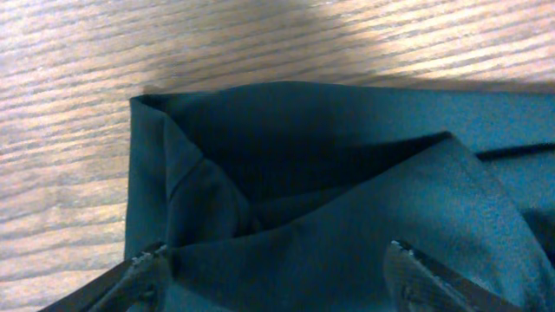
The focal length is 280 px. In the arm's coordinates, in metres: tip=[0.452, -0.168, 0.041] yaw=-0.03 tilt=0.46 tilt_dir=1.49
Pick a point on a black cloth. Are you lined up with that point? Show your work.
Black cloth: pixel (291, 172)
Spot straight below the gripper: (276, 244)
Gap right in the picture: about 0.007 m
Gap up in the picture: about 0.025 m
Picture right, in the arm's axes = (cos(yaw), sin(yaw)) = (cos(-0.03), sin(-0.03)) = (1.000, -0.030)
Picture up, in the arm's axes = (-sin(yaw), cos(yaw)) = (0.030, 1.000)
Move = gap right * picture right + gap up * picture up = 0.007 * (1.000, -0.030) + 0.025 * (0.030, 1.000) = (0.008, 0.025) m
New position = tip + move = (0.452, -0.168) + (0.008, 0.025) = (0.460, -0.143) m
Distance to move = sqrt(0.008^2 + 0.025^2) = 0.026 m
Lined up (within 0.02 m)? 0.026 >= 0.02, so no
